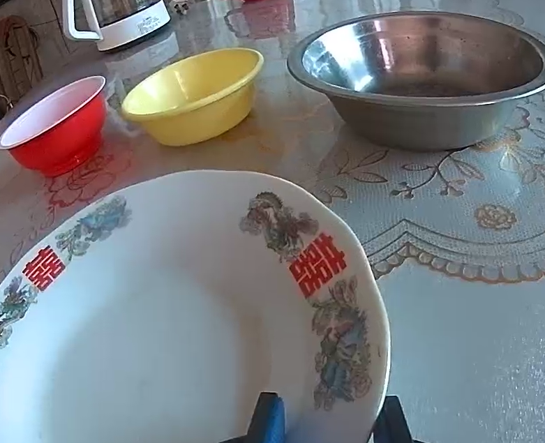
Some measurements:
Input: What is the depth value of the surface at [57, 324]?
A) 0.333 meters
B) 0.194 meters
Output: B
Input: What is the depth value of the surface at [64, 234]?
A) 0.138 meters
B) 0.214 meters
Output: B
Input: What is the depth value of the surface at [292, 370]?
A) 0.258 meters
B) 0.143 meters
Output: B
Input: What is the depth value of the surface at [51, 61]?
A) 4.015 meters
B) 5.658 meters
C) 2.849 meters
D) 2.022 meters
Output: D
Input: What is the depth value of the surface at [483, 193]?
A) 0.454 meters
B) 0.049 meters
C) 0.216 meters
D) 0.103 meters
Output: C
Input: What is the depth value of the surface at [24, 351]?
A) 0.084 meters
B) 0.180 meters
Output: B
